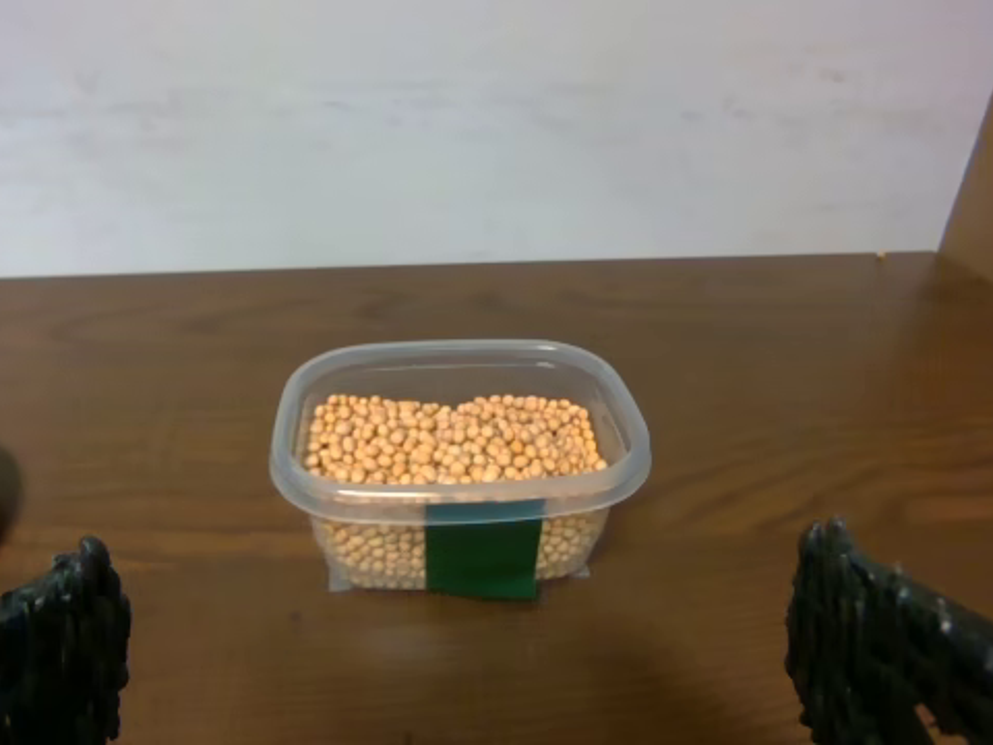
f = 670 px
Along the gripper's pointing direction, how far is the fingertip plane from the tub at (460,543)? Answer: Around 14.6 cm.
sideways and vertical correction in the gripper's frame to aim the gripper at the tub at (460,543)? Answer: Right 0.6 cm and down 10.5 cm.
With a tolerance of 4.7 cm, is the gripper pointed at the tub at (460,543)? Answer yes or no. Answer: No.
